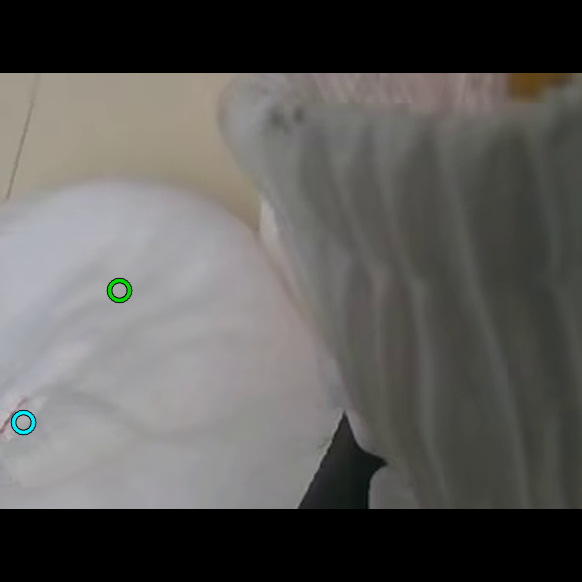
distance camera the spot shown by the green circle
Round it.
8 inches
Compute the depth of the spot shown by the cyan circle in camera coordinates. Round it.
8 inches
